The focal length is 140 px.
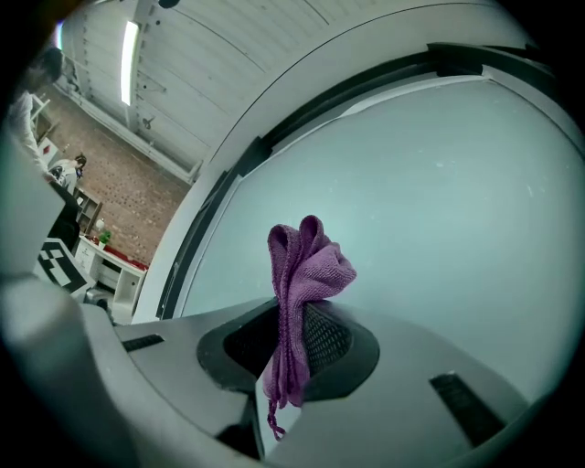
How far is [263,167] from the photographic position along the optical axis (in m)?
0.82

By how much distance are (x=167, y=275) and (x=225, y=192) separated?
129.5cm

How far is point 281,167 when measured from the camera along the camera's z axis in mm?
609

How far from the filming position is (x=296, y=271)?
0.322 feet

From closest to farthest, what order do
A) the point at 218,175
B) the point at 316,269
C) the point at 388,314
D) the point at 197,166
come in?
1. the point at 316,269
2. the point at 388,314
3. the point at 218,175
4. the point at 197,166

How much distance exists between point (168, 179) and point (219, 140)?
155.0 centimetres

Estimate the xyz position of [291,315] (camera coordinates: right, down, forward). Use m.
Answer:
(-0.001, 0.059, 0.088)

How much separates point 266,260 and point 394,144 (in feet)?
1.39

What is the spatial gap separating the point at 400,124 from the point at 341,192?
26.8 centimetres

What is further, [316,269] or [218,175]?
[218,175]

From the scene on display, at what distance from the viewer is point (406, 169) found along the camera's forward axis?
206 millimetres

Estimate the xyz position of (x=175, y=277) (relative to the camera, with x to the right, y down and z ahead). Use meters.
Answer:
(-0.745, 0.293, 0.706)

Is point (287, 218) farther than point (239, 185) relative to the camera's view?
No

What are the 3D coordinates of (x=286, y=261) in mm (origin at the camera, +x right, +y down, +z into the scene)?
(-4, 22, 99)

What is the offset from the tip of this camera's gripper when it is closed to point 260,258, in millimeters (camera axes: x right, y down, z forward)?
(-81, 21, 268)

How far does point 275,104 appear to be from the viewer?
3.126 ft

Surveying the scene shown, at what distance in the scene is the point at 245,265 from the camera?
410mm

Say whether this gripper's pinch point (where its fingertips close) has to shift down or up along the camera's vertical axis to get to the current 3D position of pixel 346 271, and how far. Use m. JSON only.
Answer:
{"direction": "up", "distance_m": 0.024}

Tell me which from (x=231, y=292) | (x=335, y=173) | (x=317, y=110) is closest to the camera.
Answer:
(x=335, y=173)

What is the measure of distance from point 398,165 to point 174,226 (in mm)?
2041

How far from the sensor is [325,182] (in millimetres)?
344

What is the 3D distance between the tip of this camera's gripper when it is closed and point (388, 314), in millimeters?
145

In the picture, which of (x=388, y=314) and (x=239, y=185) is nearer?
(x=388, y=314)

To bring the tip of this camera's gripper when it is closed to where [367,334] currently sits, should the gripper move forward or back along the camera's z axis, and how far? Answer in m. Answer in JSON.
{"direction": "back", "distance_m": 0.054}

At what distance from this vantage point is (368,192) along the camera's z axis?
0.24 m

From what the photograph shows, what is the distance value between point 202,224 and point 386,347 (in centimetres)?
107.4

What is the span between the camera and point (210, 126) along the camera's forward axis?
1.46 m
